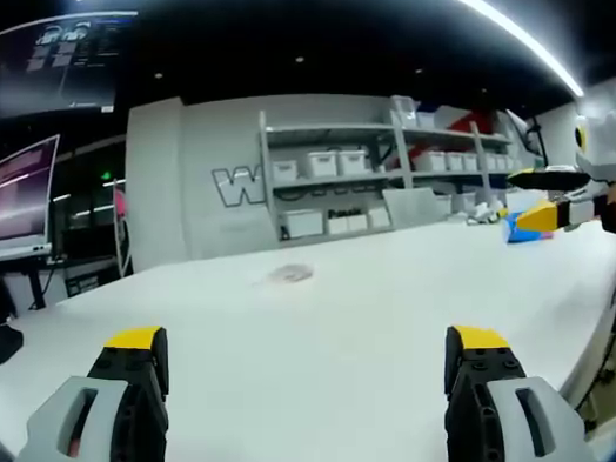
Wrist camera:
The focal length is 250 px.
How far away from the viewer does the bag at pixel (290,275) sit in metres?
0.51 m
At what distance from the camera does the grey wall at pixel (178,175) appear in metres?
2.46 m
Which one's further back, the white tabletop at pixel (313,328) or point (424,160)?
point (424,160)
